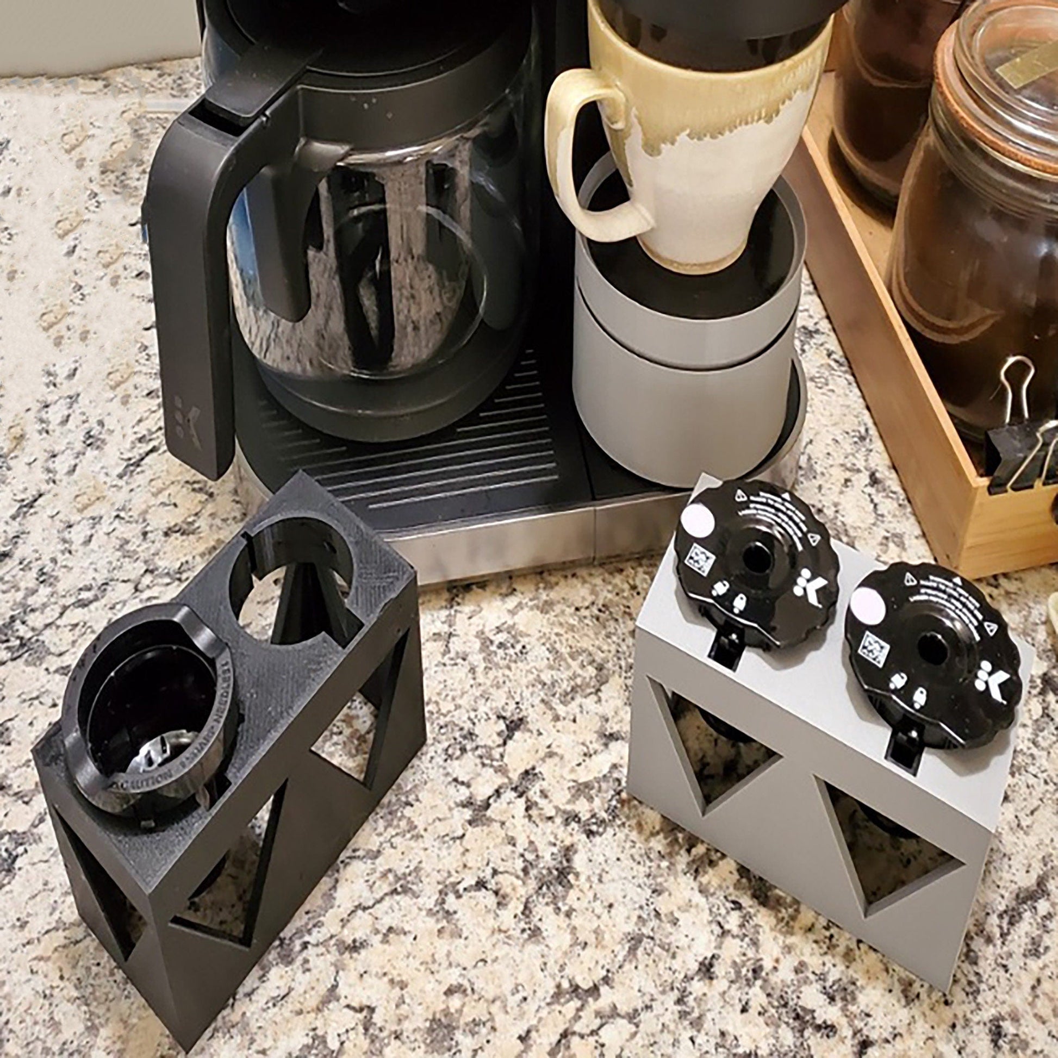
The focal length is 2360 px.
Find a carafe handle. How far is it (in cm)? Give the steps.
Pixel: (201, 235)
Edges: (179, 457), (252, 48)
Span in the image = sqrt((252 - 179)**2 + (457 - 48)**2) = 415 px
Physical span ~ 12.9 cm
Distance from the camera = focal length * physical span / span in the image = 2360 * 12.9 / 415 = 73.4 cm
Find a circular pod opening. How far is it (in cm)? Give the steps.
Pixel: (149, 713)
Edges: (124, 813), (179, 605)
Span in the image = sqrt((179 - 124)**2 + (813 - 605)**2) = 215 px
Physical span ~ 6.7 cm
Distance from the camera = focal length * physical span / span in the image = 2360 * 6.7 / 215 = 73.5 cm
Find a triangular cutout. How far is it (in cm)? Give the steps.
Pixel: (236, 881)
Edges: (209, 934), (285, 784)
Span in the image = sqrt((285 - 209)**2 + (934 - 784)**2) = 168 px
Physical span ~ 5.6 cm
Distance from the camera = focal length * physical span / span in the image = 2360 * 5.6 / 168 = 78.7 cm
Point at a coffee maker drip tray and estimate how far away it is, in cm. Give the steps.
Pixel: (484, 479)
Edges: (238, 458), (788, 484)
Span in the image = sqrt((788 - 238)**2 + (484 - 458)**2) = 551 px
Physical span ~ 20.2 cm
Distance from the camera = focal length * physical span / span in the image = 2360 * 20.2 / 551 = 86.5 cm
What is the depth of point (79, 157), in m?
1.005
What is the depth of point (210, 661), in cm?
73.3
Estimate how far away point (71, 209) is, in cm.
98.8
